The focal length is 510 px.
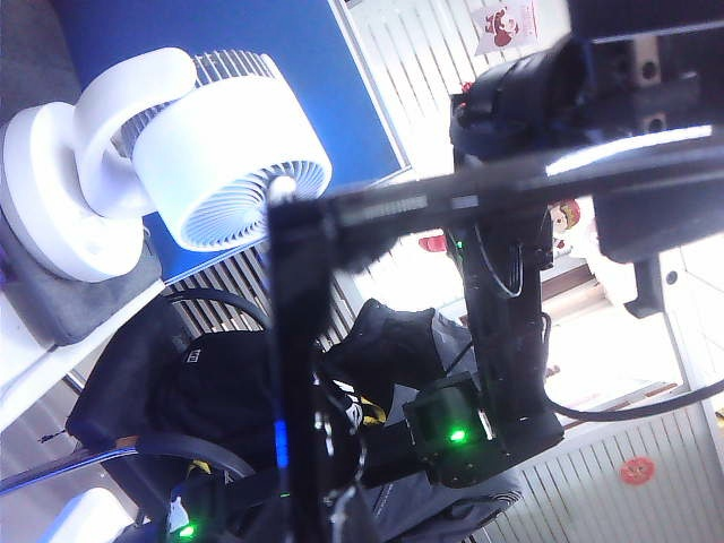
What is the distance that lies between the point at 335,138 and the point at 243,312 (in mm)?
816

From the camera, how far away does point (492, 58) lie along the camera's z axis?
1.95m

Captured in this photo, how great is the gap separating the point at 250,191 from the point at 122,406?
0.73 meters

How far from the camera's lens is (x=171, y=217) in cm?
53.8

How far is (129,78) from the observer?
0.49 m

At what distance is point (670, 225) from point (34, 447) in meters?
1.54

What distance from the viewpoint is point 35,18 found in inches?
25.34

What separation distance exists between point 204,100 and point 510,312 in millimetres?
355

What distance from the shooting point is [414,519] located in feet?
3.66

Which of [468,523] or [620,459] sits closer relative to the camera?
[468,523]

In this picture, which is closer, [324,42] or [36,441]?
[324,42]

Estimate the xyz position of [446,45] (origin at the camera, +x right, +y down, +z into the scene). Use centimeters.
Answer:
(28.2, -86.2, 195.6)

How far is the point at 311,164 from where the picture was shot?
22.06 inches

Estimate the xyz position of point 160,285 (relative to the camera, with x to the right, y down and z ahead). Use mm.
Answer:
(-331, 20, 806)

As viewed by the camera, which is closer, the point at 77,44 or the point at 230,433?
the point at 77,44

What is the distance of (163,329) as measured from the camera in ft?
4.29

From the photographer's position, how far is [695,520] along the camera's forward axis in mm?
2353
